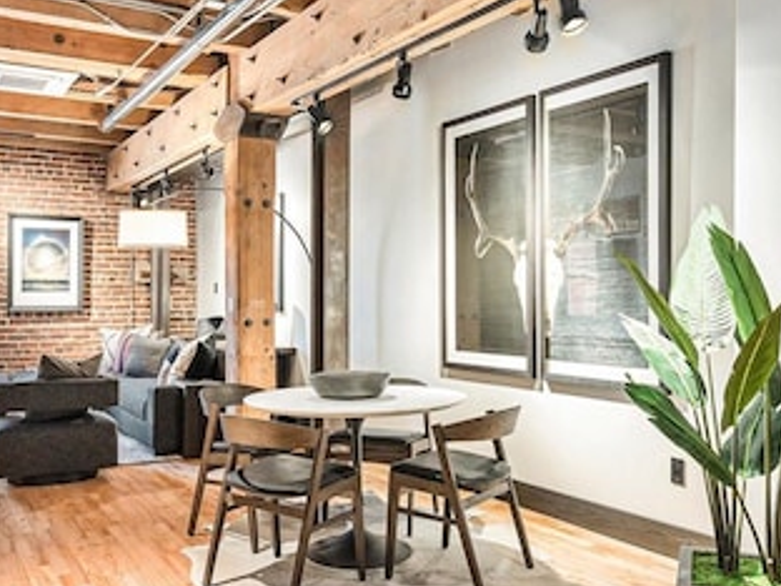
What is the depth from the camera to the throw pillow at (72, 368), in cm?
497.9
